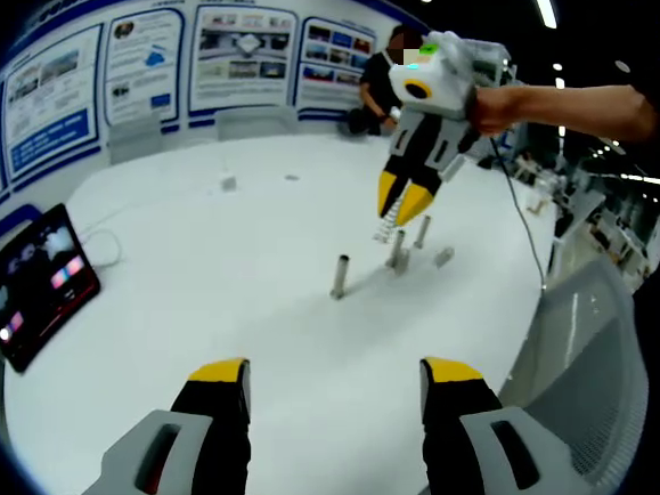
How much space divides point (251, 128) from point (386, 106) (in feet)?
3.098

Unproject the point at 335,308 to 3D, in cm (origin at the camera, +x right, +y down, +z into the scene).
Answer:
(0.7, 7.0, 27.2)

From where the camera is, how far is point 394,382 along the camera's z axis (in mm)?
201

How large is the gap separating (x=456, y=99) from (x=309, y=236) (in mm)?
289

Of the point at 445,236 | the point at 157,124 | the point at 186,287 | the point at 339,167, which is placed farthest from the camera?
the point at 157,124

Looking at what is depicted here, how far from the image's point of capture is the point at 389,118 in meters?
1.406

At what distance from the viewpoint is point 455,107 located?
0.561 feet

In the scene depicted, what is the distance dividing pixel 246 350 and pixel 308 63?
2.529 meters

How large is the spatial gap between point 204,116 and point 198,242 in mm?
1938

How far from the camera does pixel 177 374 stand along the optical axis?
0.566 feet

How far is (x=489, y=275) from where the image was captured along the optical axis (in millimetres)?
358

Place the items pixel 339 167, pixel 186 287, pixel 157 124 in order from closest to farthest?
pixel 186 287 < pixel 339 167 < pixel 157 124

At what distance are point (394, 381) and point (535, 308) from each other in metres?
0.304

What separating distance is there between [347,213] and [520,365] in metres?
0.404

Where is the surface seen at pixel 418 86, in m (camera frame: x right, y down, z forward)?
(0.077, -0.140, 0.166)

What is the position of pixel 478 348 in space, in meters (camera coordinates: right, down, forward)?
(0.179, 0.122, 0.235)

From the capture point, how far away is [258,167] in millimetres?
652

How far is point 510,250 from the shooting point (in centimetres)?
44.5

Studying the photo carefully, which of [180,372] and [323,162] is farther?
[323,162]

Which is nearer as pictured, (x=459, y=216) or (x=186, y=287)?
(x=186, y=287)

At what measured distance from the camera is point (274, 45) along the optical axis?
62.08 inches

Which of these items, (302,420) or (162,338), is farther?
(162,338)

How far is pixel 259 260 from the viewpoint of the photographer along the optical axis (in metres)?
0.325
